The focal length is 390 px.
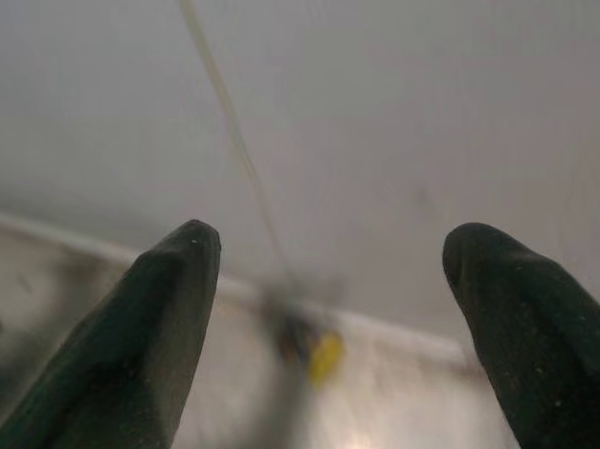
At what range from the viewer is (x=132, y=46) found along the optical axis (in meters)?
0.23

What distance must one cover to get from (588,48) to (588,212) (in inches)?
4.75

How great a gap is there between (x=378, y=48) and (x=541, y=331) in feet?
0.49

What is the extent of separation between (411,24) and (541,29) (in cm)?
4.8

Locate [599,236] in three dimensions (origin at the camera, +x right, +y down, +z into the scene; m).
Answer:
(0.193, 0.008, 0.250)

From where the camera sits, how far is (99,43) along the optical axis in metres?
0.23

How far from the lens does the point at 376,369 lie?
26.51 inches

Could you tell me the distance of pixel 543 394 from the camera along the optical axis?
0.208 feet

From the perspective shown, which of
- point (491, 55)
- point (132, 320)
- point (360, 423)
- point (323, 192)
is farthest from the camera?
point (360, 423)

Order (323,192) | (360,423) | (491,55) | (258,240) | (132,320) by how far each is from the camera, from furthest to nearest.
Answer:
(360,423) → (258,240) → (323,192) → (491,55) → (132,320)

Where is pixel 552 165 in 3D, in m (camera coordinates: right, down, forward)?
(0.136, -0.032, 0.207)

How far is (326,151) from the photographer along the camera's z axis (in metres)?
0.26

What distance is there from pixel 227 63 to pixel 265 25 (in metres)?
0.04

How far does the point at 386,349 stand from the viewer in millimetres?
686

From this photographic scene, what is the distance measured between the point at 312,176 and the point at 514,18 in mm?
168

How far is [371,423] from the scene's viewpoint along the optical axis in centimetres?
63.9

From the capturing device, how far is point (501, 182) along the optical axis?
23.2 centimetres

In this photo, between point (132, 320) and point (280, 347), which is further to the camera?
point (280, 347)

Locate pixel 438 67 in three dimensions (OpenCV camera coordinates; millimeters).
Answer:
(62, -71, 174)

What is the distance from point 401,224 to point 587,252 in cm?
12.8

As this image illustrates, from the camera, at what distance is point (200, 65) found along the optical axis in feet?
0.73

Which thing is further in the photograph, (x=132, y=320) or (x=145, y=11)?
(x=145, y=11)

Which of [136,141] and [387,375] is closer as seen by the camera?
[136,141]
